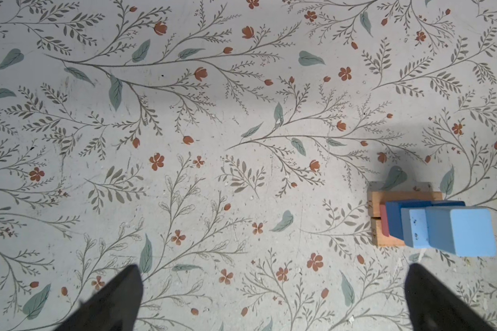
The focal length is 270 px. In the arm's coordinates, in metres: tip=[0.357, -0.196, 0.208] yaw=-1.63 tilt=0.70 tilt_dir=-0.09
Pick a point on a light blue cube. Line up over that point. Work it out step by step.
Light blue cube: at (460, 229)
Going straight down, the gripper lands at: (266, 225)
Gap right in the picture ≈ 0.138 m
Gap up in the picture ≈ 0.005 m
Picture right, in the arm's axes = (cos(yaw), sin(yaw)) = (cos(-1.63), sin(-1.63)) = (-0.059, -0.998)
Picture up, in the arm's axes = (-sin(yaw), cos(yaw)) = (0.998, -0.059)
Move = gap right · picture right + gap up · picture up = 0.138 · (-0.059, -0.998) + 0.005 · (0.998, -0.059) = (-0.003, -0.138) m
Target = tip + move = (0.357, -0.196) + (-0.003, -0.138) = (0.354, -0.334) m
Length of the move = √((-0.003)² + (-0.138)²) = 0.138 m
Already lined up (within 0.02 m)? 0.138 ≥ 0.02, so no
